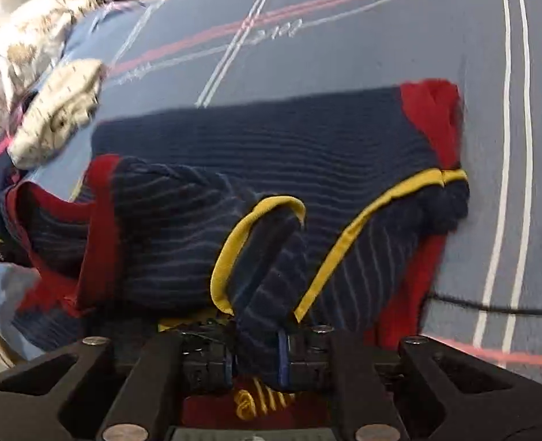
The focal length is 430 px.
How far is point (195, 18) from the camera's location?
0.569 metres

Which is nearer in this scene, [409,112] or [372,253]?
[372,253]

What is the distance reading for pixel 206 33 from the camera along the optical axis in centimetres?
51.7

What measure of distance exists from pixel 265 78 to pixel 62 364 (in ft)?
1.126

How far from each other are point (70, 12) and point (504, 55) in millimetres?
1048

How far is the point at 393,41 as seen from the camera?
0.984 feet

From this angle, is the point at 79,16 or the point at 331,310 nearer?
the point at 331,310

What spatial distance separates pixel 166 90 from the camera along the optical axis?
0.484 meters

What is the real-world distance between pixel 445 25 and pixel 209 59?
28.3 centimetres

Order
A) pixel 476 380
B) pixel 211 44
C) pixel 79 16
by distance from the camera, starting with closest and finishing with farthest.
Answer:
pixel 476 380
pixel 211 44
pixel 79 16

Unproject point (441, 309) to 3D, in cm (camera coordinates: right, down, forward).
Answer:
(7.6, 4.0, 17.9)

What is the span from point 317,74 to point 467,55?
0.129 metres

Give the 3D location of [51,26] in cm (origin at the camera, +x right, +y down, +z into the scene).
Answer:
(-54.3, -47.4, 88.7)

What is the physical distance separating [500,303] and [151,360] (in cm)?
14.7

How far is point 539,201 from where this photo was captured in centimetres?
17.4

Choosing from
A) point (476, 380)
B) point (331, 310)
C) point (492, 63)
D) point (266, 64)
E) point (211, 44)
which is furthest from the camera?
point (211, 44)

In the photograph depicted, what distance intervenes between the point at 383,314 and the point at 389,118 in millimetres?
116

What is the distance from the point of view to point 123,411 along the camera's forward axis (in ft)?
0.208

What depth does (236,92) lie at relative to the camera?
0.394m

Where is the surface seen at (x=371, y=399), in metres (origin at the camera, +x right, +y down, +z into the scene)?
(0.017, 0.030, 0.067)

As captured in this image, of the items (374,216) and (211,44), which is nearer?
(374,216)

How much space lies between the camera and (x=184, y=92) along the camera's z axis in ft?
1.488

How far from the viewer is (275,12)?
444 mm
